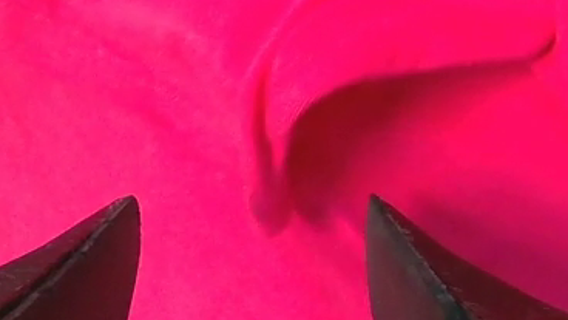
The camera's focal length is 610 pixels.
<question>How far does the arm still need to advance before the fingertips are even with the t-shirt at (x=247, y=0) (millimeters)?</question>
<answer>Approx. 57mm</answer>
<question>From the jaws, how far left or right is the t-shirt at (x=247, y=0) (millimeters)?</question>
<answer>Left 2mm</answer>
